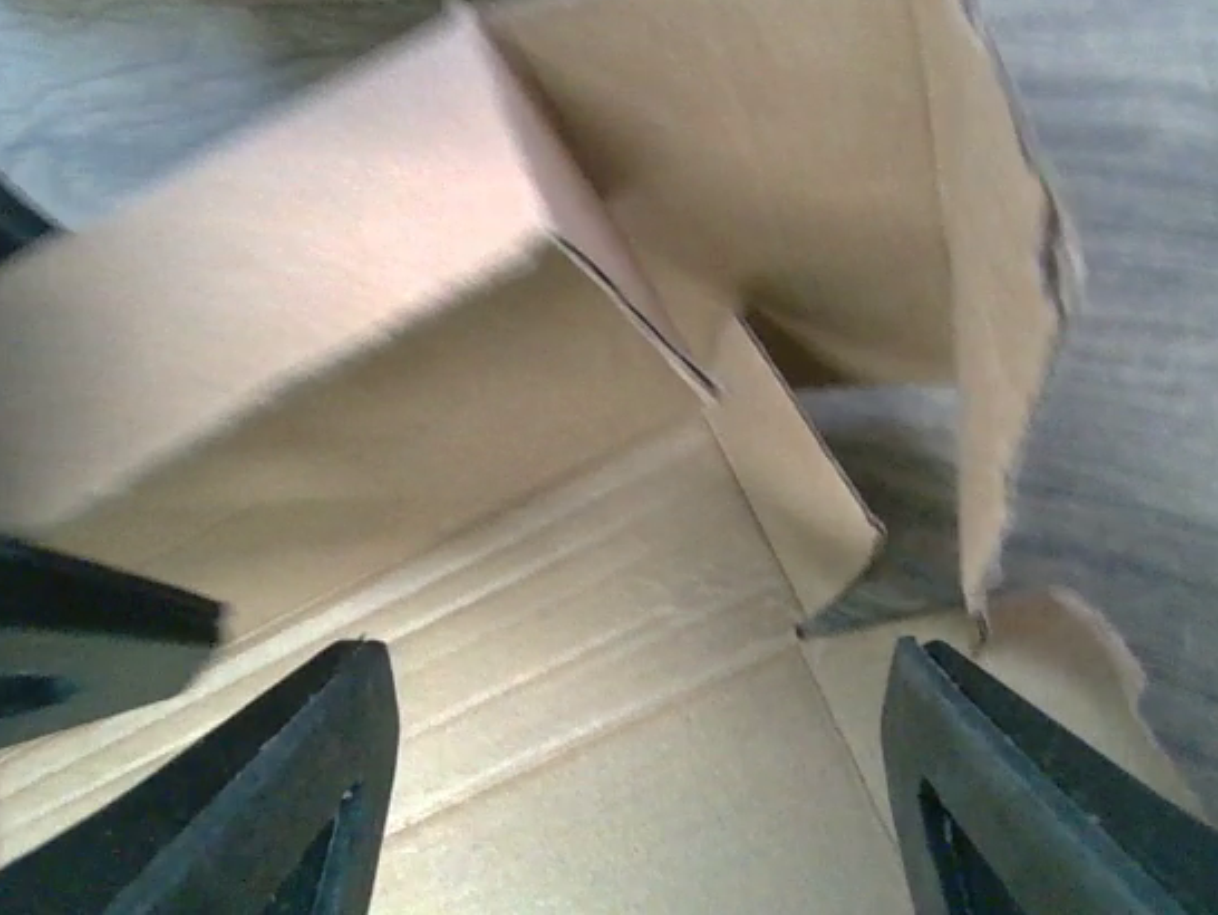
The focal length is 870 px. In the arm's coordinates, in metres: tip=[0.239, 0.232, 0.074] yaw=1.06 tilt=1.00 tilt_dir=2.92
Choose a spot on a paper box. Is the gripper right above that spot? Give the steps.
Paper box: at (527, 251)
Going straight down, the gripper lands at: (798, 752)
Error right in the picture ≈ 0.007 m (as if seen from straight overhead; perspective puts the point's pixel left of the landing spot)
Error up in the picture ≈ 0.031 m
Picture right, in the arm's axes = (cos(yaw), sin(yaw)) = (cos(1.06), sin(1.06)) = (0.489, 0.872)
Picture up, in the arm's axes = (-sin(yaw), cos(yaw)) = (-0.872, 0.489)
Move = error right × picture right + error up × picture up = 0.007 × (0.489, 0.872) + 0.031 × (-0.872, 0.489) = (-0.024, 0.021) m
New position = tip + move = (0.239, 0.232) + (-0.024, 0.021) = (0.215, 0.253) m
Length of the move = √((-0.024)² + 0.021²) = 0.032 m
Lined up (within 0.02 m)? 0.032 ≥ 0.02, so no
